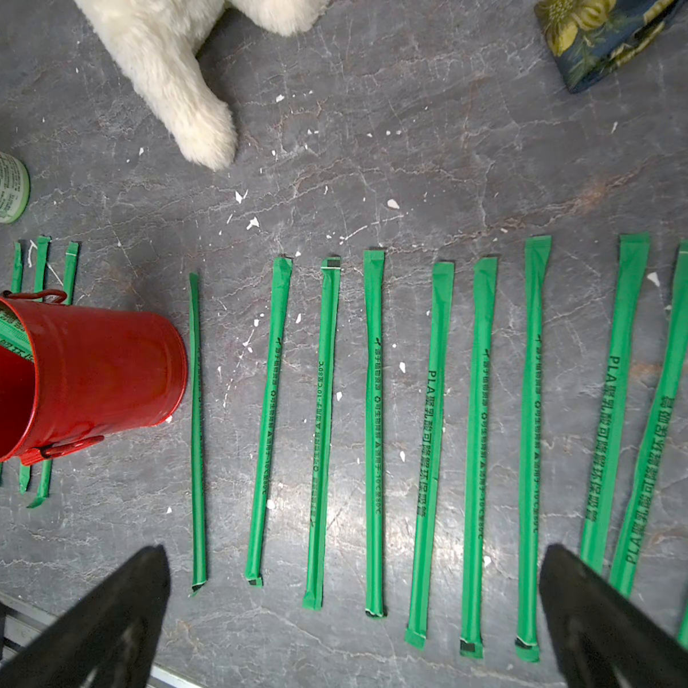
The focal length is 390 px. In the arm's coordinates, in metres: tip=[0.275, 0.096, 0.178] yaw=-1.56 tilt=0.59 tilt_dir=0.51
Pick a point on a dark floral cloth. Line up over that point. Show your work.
Dark floral cloth: pixel (595, 32)
Spot straight below the gripper: (439, 439)
Offset right in the image ≈ 0.087 m
Offset up in the image ≈ 0.217 m
Image right, in the arm's axes = (cos(yaw), sin(yaw)) = (cos(-1.56), sin(-1.56)) = (0.011, -1.000)
Image up, in the arm's axes = (-sin(yaw), cos(yaw)) = (1.000, 0.011)
Move = offset right × image right + offset up × image up = 0.087 × (0.011, -1.000) + 0.217 × (1.000, 0.011) = (0.218, -0.085) m
Goal = tip + move = (0.275, 0.096) + (0.218, -0.085) = (0.493, 0.011) m
Length of the move = √(0.218² + (-0.085)²) = 0.234 m
Lined up before moving (within 0.02 m)? 0.234 ≥ 0.02, so no
